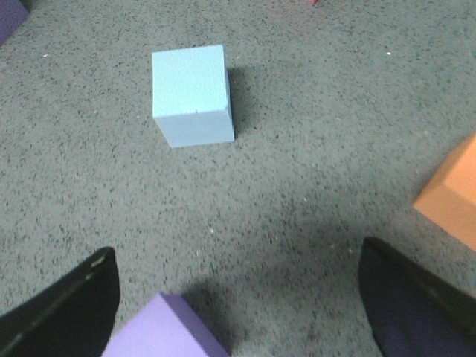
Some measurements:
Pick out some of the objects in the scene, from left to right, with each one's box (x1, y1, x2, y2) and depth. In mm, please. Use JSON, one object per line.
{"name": "purple cube", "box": [103, 294, 229, 357], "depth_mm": 230}
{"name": "light blue cube", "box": [152, 45, 234, 147], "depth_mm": 286}
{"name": "orange block", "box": [414, 132, 476, 251], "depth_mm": 255}

